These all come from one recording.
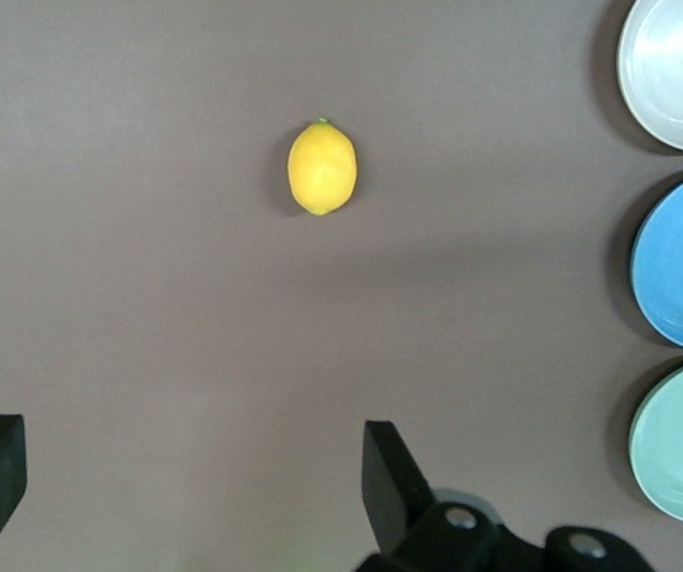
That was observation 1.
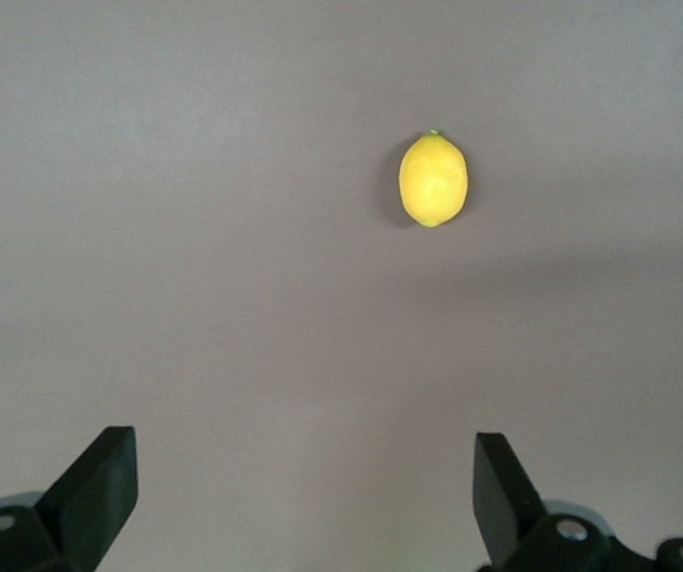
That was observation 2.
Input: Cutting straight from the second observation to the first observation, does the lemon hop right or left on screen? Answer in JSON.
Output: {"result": "left"}
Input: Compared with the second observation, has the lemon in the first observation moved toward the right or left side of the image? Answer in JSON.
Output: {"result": "left"}
